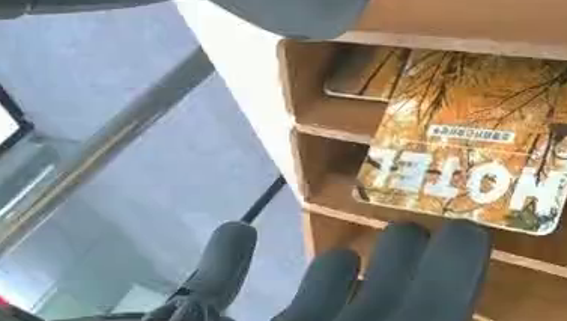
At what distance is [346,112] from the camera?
0.610 feet

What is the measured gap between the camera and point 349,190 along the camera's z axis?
0.196 metres

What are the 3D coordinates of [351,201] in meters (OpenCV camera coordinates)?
(0.020, 0.012, 0.192)

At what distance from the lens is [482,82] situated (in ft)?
0.515

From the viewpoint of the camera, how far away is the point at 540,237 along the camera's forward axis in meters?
0.149

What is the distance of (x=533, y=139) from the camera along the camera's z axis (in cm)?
14.0

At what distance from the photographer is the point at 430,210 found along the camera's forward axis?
0.149 metres

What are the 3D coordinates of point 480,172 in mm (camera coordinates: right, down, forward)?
(45, 3, 145)

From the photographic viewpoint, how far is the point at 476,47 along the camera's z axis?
0.139 meters

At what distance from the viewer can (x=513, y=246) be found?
151 millimetres

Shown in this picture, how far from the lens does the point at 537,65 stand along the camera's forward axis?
0.489 ft
